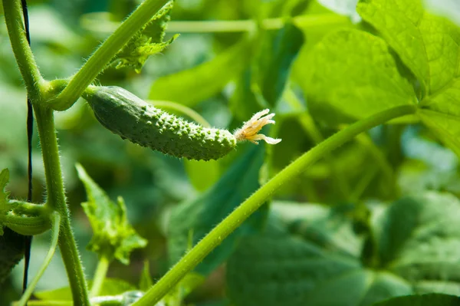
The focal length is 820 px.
which of the large blurred leaf at (215, 212) and the small young leaf at (108, 223) does the camera see from farther away

The large blurred leaf.

The spot at pixel (285, 60) or the green cucumber at (169, 126), farther from camera?

The spot at pixel (285, 60).

Is the yellow flower in excess of 0.12 meters from the lens? Return a boolean.

True

Is the hairy stem at (100, 275) nearer to the camera than the spot at pixel (363, 214), or the other way round?

The hairy stem at (100, 275).

In this picture, how far from the camera is the spot at pixel (167, 87)? (Unit: metres)

0.482 meters.

